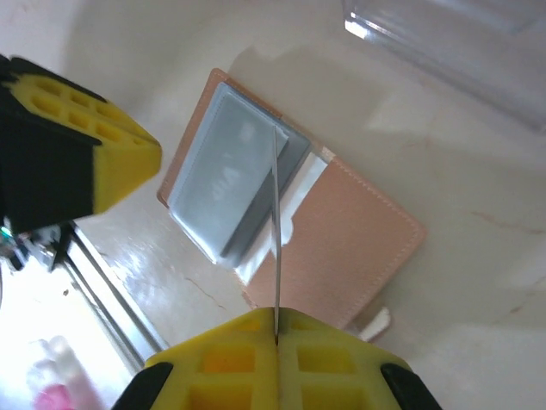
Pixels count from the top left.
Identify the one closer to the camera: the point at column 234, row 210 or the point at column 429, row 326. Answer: The point at column 429, row 326.
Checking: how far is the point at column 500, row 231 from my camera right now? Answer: Approx. 5.6 inches.
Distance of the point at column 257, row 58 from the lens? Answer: Approx. 7.9 inches.
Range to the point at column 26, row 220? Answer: Approx. 5.5 inches.
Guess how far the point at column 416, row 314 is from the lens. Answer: Approx. 6.4 inches.
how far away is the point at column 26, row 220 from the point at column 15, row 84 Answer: Approx. 2.1 inches.
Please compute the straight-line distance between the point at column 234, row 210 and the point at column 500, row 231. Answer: Approx. 5.2 inches.
